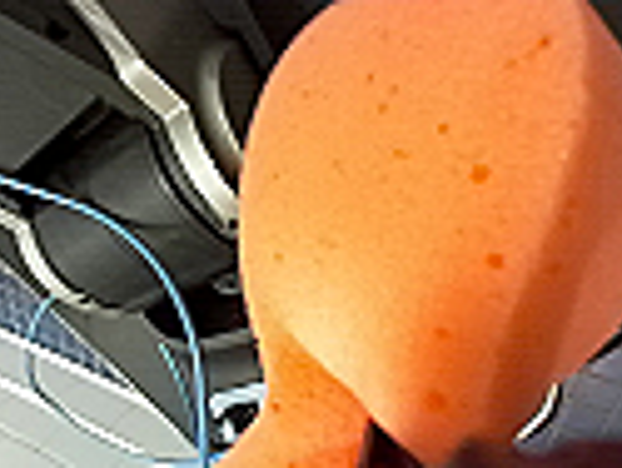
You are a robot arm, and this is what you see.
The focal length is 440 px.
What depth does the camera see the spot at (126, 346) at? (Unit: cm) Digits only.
40.9
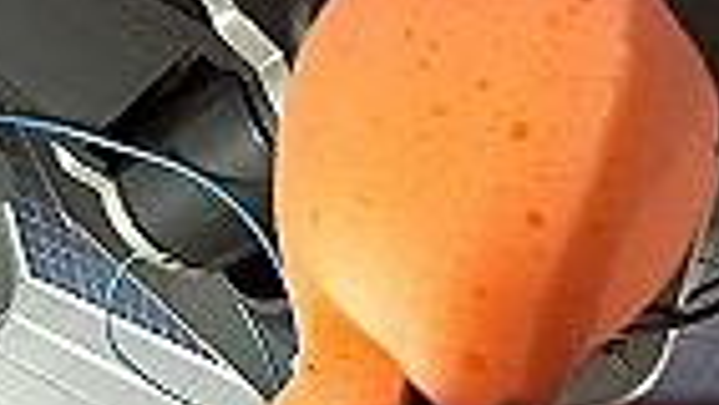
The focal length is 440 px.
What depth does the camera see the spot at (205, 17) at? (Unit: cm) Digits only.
18.8
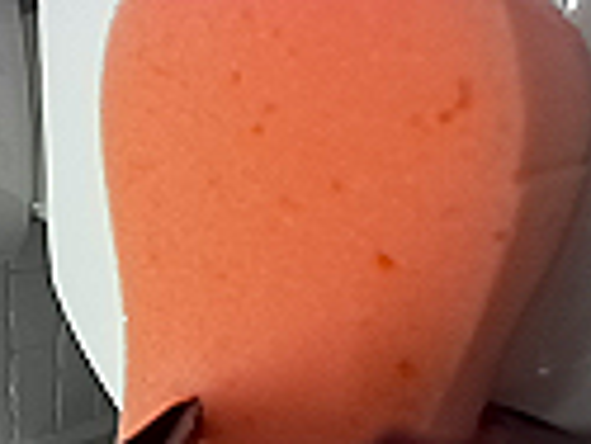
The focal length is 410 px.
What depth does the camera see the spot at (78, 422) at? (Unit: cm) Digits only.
82.3
